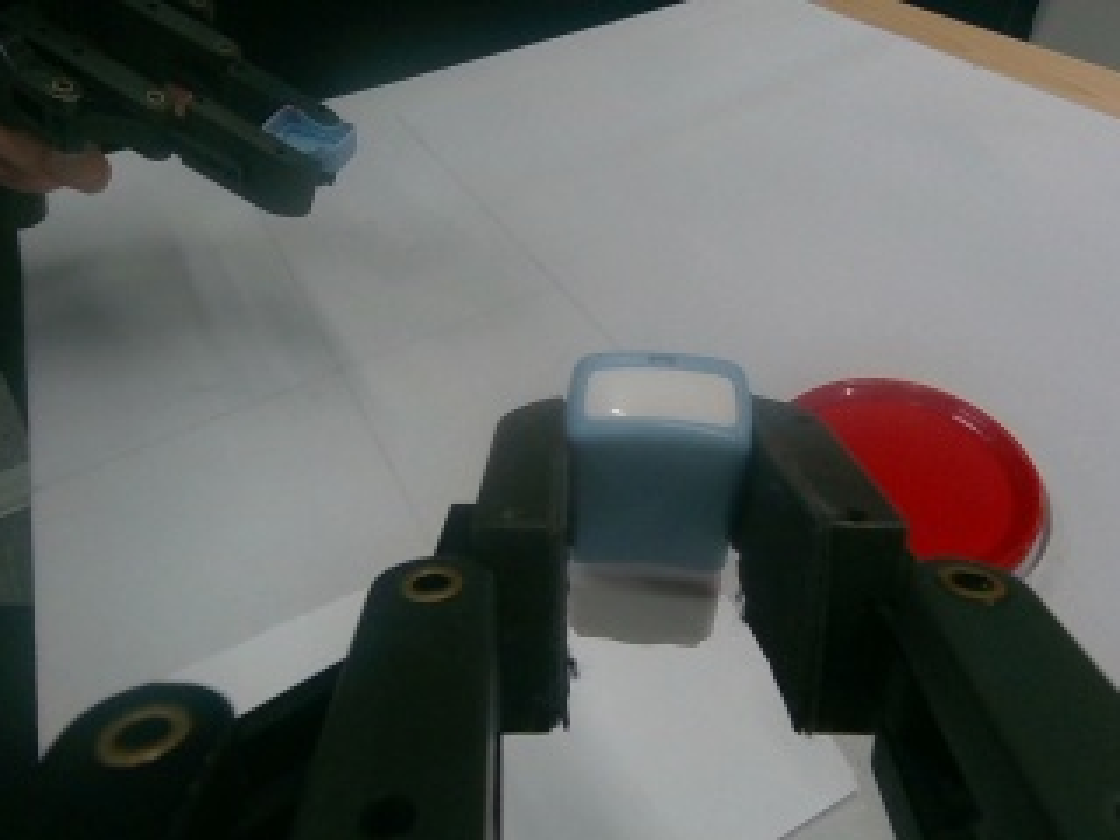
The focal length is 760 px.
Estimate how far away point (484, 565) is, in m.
0.072
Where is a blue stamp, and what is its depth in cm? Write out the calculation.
Pixel: (656, 460)
Endpoints: (640, 574), (668, 355)
Span in pixels = √((668 − 640)² + (574 − 355)²) = 221 px
Real span ≈ 2.9 cm
Depth = focal length × real span / span in pixels = 760 × 2.9 / 221 = 10.0 cm
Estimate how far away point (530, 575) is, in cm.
7.3
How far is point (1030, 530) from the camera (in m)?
0.194
